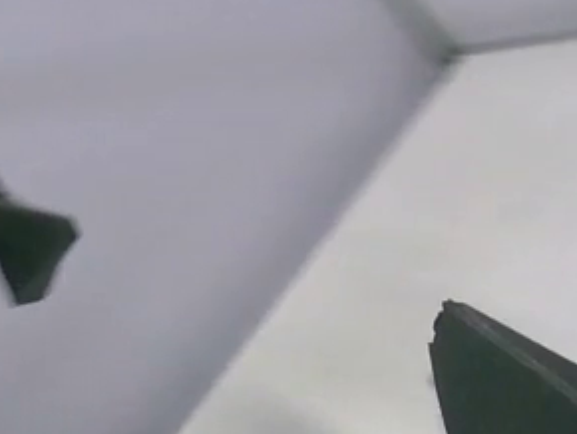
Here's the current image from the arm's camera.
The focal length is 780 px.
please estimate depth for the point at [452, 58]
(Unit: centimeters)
Around 107 cm
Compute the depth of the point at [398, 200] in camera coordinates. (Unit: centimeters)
Around 86 cm
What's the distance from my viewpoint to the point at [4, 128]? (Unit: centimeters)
Around 83 cm
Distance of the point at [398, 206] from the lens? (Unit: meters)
Around 0.85 m
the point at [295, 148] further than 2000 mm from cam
No
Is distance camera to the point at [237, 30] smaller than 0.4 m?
No
